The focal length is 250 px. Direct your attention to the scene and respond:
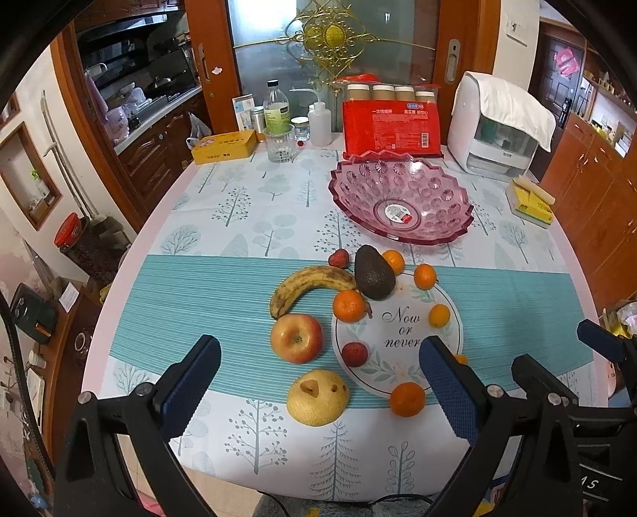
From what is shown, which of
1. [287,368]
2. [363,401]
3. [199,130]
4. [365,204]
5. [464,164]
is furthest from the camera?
[199,130]

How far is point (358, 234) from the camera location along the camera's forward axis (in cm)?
43.7

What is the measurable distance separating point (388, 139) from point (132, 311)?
68.6 centimetres

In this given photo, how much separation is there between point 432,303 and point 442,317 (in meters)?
0.045

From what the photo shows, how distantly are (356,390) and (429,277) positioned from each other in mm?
194

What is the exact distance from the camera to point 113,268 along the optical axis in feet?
3.642

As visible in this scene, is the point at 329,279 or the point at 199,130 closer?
the point at 329,279

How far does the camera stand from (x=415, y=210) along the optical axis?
469mm

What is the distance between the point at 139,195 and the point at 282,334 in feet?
4.440

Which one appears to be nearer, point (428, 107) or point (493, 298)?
point (493, 298)

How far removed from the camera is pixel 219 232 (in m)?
0.456

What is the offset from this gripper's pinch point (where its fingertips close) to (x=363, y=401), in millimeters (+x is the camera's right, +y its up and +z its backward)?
(60, -135, -148)

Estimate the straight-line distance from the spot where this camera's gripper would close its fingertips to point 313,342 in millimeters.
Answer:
161

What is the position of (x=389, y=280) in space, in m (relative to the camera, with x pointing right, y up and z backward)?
(0.100, -0.016, -0.330)

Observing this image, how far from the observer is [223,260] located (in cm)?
41.5

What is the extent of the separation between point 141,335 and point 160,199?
4.544ft

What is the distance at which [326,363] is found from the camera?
0.311 meters

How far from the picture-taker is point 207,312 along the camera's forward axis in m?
0.358

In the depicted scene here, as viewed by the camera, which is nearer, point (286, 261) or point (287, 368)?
point (287, 368)

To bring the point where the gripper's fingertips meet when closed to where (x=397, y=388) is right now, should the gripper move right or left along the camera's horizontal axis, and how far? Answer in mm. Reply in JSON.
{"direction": "right", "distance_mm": 99}

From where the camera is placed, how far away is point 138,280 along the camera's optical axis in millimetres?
398

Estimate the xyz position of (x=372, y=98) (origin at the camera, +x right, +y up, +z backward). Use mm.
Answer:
(136, 424, -488)

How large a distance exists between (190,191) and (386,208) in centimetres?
48.0

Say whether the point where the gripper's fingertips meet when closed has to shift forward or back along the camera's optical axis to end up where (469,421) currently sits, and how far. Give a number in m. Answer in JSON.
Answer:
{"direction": "back", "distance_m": 0.071}

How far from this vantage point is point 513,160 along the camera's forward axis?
1.518 ft

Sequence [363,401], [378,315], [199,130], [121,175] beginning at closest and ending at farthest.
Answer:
[363,401] < [378,315] < [121,175] < [199,130]

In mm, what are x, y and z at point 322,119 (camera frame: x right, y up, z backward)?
(15, 405, -571)
